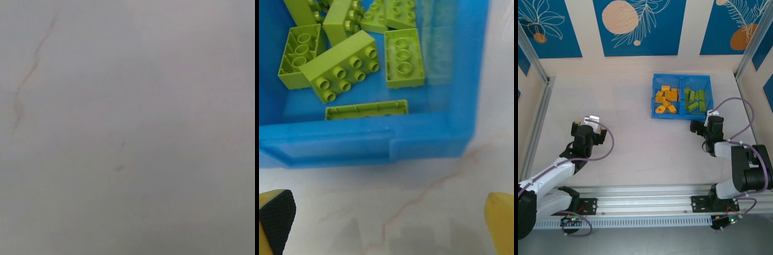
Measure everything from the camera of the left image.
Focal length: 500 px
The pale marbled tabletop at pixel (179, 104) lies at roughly 0.273 meters from the camera.
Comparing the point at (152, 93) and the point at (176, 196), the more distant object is the point at (152, 93).
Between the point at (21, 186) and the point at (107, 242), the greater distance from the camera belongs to the point at (21, 186).
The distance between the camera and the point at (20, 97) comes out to 0.322 meters.
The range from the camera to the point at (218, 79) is 0.272 meters.
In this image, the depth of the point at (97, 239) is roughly 0.249 meters.
